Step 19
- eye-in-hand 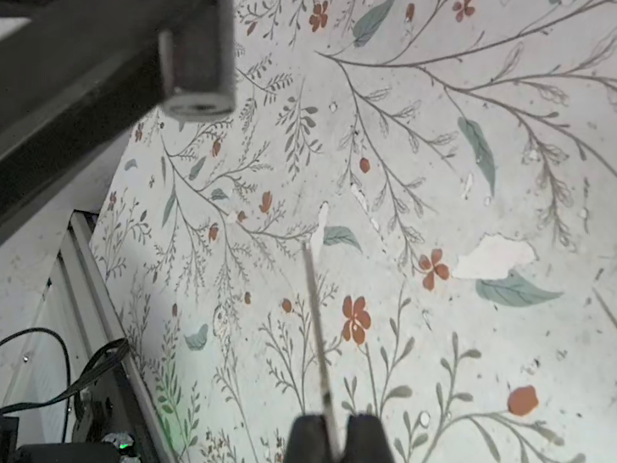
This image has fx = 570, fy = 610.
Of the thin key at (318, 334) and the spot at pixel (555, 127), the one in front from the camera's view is the spot at pixel (555, 127).
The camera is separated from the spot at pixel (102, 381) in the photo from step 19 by forty-three centimetres.
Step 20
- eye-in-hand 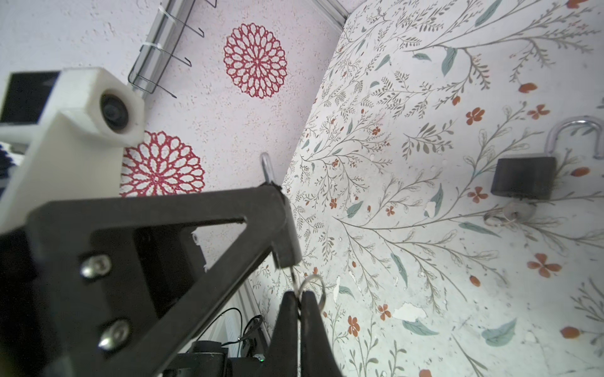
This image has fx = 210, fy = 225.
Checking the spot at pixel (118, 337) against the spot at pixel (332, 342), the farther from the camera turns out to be the spot at pixel (332, 342).
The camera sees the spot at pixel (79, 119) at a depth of ten centimetres.
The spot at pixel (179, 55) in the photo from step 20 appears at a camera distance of forty-eight centimetres.
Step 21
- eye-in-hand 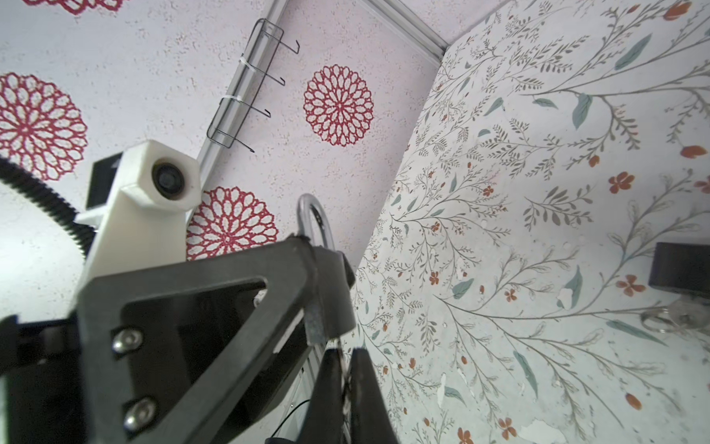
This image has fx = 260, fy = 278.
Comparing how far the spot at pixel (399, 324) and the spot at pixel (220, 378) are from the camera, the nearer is the spot at pixel (220, 378).
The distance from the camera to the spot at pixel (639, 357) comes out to eighteen centimetres.
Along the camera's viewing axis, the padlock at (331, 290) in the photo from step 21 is nine centimetres out.
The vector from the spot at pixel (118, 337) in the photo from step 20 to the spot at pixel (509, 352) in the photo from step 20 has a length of twenty-two centimetres.
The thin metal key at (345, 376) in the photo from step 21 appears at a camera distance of eight centimetres.
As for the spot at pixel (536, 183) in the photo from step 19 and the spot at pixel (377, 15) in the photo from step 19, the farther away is the spot at pixel (377, 15) in the photo from step 19.
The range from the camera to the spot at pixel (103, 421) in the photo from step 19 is forty-one centimetres.
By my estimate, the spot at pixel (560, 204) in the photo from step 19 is eighteen centimetres from the camera.
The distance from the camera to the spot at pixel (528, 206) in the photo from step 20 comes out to sixteen centimetres.
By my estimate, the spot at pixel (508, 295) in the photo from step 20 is fifteen centimetres from the camera.
